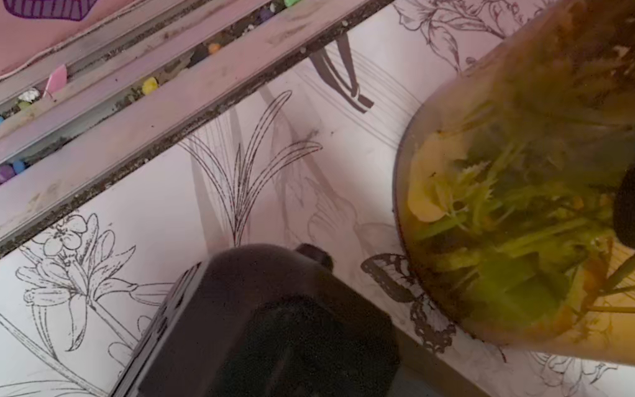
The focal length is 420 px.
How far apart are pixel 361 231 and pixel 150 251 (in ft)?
0.351

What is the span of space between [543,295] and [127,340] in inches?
6.61

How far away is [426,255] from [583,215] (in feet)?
0.229

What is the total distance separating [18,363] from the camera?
140 mm

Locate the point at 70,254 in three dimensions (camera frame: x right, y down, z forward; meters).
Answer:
(-0.106, 0.022, 0.159)

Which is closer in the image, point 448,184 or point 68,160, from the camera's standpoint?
point 68,160

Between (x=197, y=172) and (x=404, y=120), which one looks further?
(x=404, y=120)

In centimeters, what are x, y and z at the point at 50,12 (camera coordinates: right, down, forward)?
(-12.8, -8.5, 18.6)

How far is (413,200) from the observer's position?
22.7 cm

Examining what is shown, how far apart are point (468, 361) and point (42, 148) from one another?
9.30 inches

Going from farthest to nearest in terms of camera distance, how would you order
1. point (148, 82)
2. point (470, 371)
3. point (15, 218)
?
1. point (470, 371)
2. point (148, 82)
3. point (15, 218)

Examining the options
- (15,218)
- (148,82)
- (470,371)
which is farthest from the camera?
(470,371)

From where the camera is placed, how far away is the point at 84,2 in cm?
19.7

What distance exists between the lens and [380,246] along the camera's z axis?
228 mm

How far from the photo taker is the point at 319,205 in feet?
0.715

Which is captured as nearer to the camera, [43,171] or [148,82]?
[43,171]

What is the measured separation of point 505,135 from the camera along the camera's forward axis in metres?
0.187

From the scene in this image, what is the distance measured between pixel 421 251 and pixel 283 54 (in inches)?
4.70

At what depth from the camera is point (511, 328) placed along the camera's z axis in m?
0.211

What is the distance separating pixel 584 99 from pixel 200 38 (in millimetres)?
165

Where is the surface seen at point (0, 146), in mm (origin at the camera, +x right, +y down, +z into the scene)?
(-149, -25, 172)

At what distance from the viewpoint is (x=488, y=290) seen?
20.5cm

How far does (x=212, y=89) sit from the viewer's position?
216 mm
